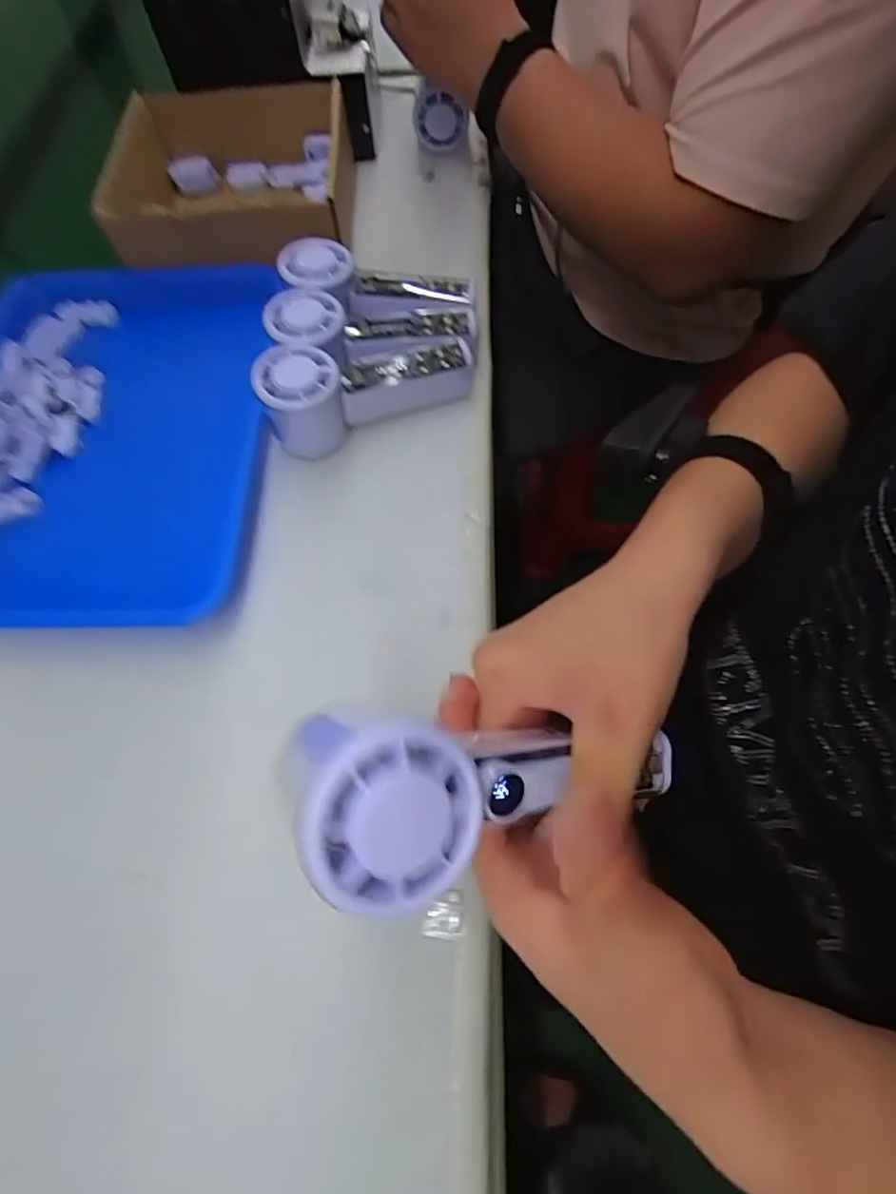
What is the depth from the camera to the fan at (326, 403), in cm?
40.1
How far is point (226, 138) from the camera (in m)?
0.477
